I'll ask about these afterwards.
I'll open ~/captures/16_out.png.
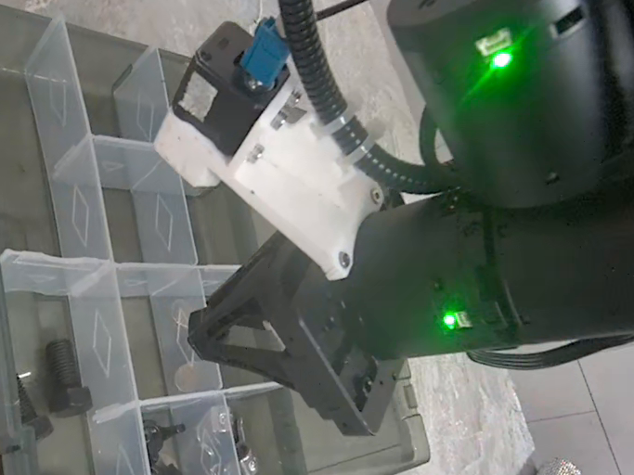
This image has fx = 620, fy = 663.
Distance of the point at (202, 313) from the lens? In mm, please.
295 mm
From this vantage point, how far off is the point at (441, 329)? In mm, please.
249 mm
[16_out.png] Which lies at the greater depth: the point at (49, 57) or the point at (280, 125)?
The point at (49, 57)
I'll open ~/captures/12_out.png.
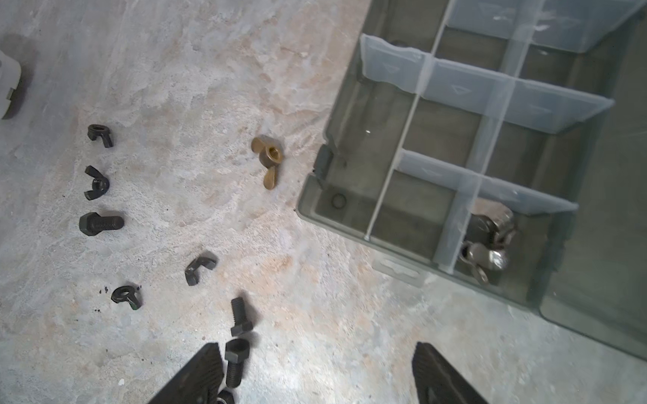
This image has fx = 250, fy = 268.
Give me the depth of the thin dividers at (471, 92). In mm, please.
222 mm
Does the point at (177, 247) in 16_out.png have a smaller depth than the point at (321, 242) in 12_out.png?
No
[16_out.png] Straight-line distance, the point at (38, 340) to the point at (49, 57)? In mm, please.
161 mm
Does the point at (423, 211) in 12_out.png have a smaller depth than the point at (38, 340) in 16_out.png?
Yes
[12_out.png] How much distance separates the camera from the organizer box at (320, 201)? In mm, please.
268 mm
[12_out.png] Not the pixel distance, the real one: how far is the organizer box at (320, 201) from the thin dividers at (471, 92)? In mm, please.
162 mm
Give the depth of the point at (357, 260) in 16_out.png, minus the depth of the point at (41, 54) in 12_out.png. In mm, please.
-106 mm
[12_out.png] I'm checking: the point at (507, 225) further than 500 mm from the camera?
No
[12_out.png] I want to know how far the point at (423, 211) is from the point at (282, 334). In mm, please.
187 mm
